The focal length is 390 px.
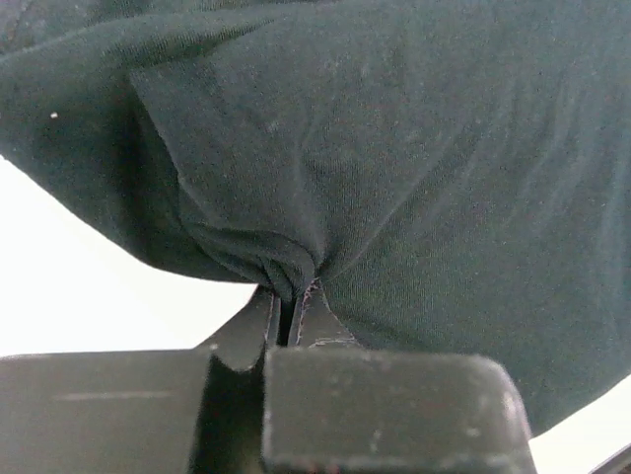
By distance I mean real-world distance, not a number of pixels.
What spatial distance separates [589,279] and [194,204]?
210 mm

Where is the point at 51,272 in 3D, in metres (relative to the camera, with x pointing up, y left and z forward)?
(-0.010, 0.080, 0.120)

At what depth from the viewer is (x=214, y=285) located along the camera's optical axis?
0.144 m

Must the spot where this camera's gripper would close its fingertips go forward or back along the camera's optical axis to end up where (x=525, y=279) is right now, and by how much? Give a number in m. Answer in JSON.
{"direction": "forward", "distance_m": 0.040}

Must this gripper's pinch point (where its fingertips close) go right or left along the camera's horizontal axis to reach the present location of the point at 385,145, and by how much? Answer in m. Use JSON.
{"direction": "right", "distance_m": 0.033}

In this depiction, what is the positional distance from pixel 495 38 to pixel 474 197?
6.5 centimetres

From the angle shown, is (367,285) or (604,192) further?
(604,192)

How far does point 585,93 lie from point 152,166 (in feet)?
0.654

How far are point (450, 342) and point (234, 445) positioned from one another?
14.6cm

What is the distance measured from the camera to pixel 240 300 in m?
0.149

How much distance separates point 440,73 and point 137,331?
0.148 m

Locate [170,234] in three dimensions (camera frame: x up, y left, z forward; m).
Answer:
(0.002, 0.041, 0.114)

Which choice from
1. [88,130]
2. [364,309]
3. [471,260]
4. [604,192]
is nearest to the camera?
[88,130]

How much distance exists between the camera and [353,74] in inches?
5.02

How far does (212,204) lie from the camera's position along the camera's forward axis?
0.112 m

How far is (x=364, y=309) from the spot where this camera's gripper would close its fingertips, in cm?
2.9

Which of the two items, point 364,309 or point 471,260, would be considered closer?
point 364,309

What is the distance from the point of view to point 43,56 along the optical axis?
9.3cm

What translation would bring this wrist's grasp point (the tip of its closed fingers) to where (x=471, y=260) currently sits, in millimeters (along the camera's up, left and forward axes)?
(8, -79, 24)

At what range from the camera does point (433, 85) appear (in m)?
0.147

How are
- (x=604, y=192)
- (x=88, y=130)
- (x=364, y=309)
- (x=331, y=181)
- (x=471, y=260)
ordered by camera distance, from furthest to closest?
(x=604, y=192) > (x=471, y=260) > (x=364, y=309) > (x=331, y=181) > (x=88, y=130)

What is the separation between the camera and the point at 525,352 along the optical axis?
199 mm

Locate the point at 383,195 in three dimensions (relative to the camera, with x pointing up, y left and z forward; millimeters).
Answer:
(17, -27, 142)

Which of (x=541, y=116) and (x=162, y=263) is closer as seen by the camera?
(x=162, y=263)

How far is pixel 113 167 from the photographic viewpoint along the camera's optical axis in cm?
10.6

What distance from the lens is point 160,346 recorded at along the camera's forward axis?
0.143 metres

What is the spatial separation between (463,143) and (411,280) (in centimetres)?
6.1
